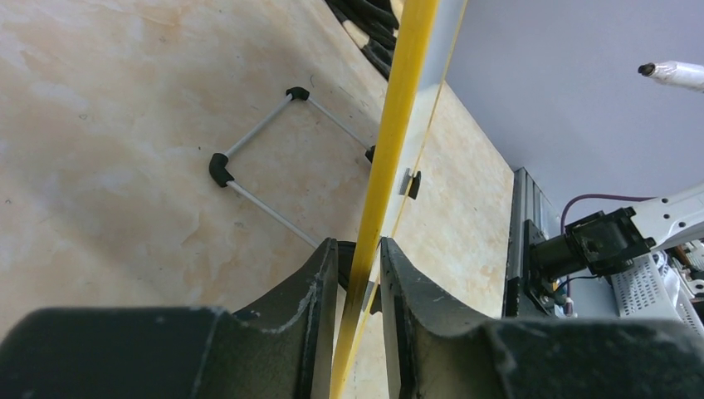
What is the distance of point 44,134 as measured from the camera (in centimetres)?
18.8

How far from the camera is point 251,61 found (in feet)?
1.095

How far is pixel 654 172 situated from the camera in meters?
0.749

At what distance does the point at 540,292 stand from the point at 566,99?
43.5cm

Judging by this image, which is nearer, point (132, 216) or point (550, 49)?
point (132, 216)

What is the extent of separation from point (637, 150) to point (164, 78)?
0.870m

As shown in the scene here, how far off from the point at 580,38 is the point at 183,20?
70.8cm

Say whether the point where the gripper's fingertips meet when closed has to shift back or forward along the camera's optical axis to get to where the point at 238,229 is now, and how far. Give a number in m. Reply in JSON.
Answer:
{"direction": "forward", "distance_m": 0.094}

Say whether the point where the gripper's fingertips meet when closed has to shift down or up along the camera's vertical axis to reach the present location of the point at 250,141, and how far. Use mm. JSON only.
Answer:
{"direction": "up", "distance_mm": 66}

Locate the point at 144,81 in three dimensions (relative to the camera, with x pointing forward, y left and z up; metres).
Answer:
(0.245, 0.148, 0.082)

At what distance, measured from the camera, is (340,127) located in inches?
15.24

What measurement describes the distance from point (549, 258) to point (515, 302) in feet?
0.417

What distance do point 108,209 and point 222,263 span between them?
6.8 cm

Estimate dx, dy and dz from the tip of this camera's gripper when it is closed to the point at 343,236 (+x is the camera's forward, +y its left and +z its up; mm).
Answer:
(163, 13, -13)

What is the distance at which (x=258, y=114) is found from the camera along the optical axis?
0.308 m

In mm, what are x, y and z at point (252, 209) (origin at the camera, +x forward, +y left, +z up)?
(259, 76, -7)

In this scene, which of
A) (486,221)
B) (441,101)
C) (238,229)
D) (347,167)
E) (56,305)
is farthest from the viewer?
(441,101)

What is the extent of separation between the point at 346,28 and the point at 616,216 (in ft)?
1.521

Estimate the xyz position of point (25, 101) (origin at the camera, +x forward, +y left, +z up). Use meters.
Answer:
(0.190, 0.178, 0.052)

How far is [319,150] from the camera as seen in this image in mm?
344

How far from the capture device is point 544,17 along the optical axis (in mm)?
684

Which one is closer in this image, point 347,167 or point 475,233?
point 347,167

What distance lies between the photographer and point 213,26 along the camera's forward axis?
12.65 inches

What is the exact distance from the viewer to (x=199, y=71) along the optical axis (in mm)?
285

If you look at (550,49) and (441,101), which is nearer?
(441,101)

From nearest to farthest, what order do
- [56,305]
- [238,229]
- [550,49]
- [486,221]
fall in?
[56,305], [238,229], [486,221], [550,49]

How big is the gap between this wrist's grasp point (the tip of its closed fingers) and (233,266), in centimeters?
11.4
